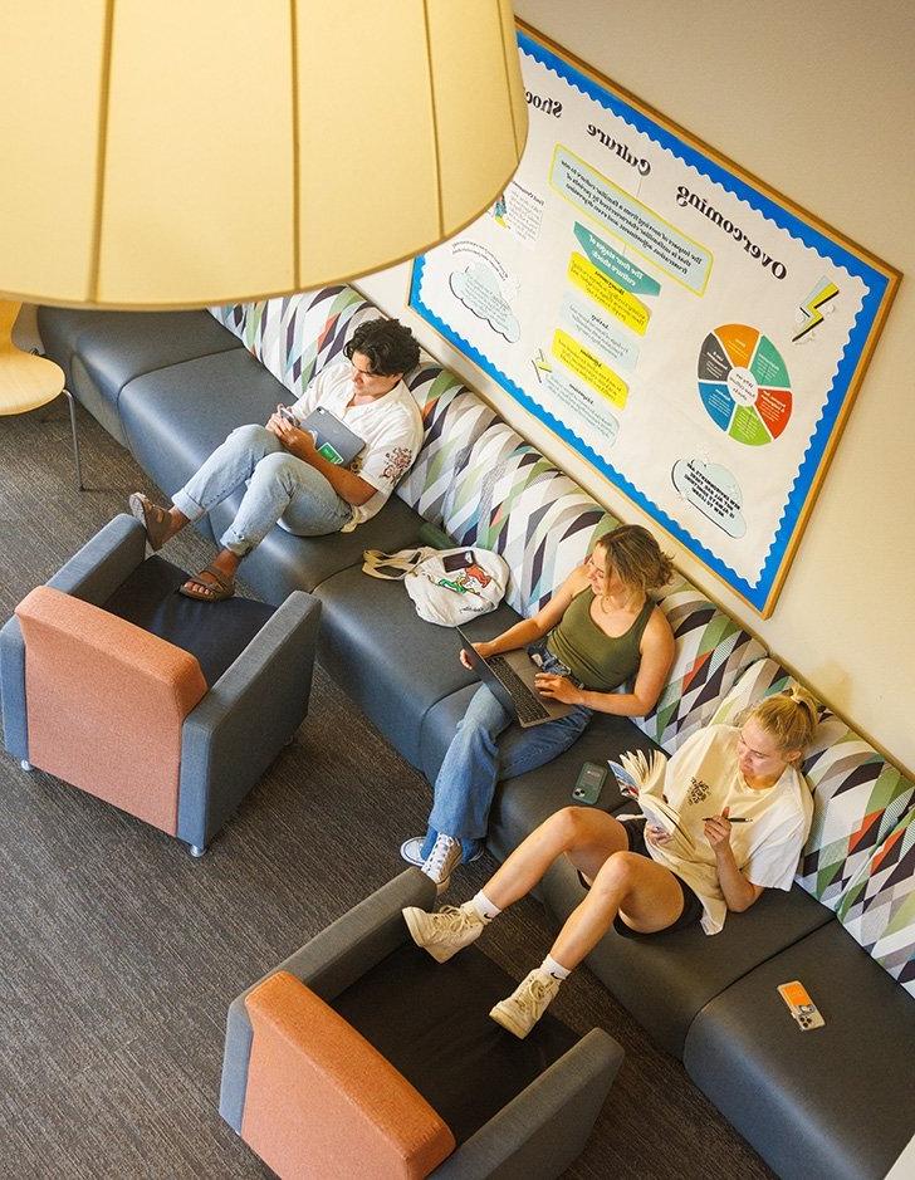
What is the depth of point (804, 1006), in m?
3.29
